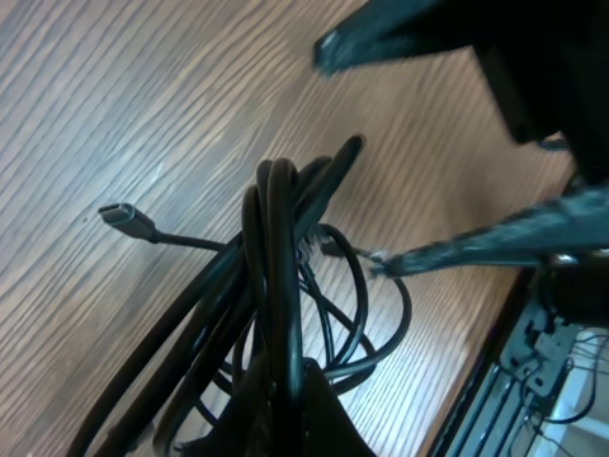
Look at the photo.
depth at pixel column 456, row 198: 15.8 inches
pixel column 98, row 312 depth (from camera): 11.4 inches
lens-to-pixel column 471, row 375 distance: 15.5 inches
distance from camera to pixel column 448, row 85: 15.9 inches
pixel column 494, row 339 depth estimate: 16.0 inches
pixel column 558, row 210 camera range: 4.5 inches
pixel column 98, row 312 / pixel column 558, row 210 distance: 11.3 inches
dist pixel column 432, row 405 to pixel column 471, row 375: 1.9 inches
